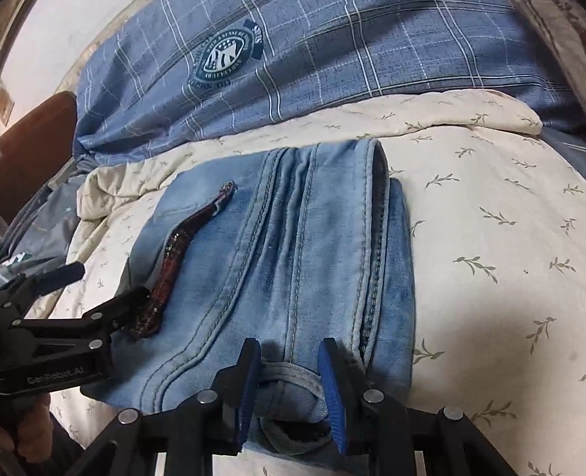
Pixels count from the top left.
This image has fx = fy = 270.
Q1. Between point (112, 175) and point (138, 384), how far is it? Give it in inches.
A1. 20 in

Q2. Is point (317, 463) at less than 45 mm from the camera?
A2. no

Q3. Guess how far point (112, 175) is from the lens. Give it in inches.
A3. 19 in

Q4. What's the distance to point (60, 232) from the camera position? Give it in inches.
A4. 16 in

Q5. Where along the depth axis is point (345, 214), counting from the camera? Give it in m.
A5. 0.14 m

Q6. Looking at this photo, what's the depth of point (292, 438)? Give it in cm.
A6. 9 cm

